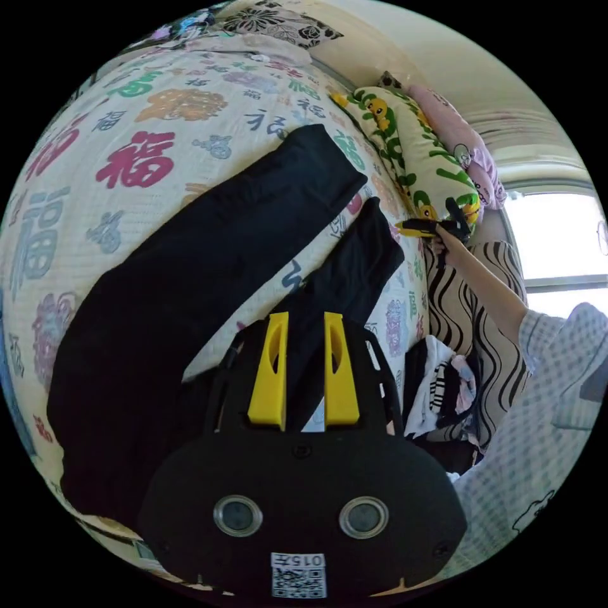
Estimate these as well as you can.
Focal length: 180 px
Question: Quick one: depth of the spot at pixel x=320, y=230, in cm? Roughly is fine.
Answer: Around 29 centimetres.

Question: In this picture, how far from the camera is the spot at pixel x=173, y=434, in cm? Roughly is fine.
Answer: Close to 14 centimetres.

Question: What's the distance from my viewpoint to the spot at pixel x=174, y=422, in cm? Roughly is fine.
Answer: That's 14 centimetres.

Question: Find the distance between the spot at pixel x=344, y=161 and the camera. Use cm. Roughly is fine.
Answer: Its depth is about 37 centimetres.

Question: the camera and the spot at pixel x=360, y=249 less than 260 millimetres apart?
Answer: no

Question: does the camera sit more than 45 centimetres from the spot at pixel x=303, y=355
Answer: no

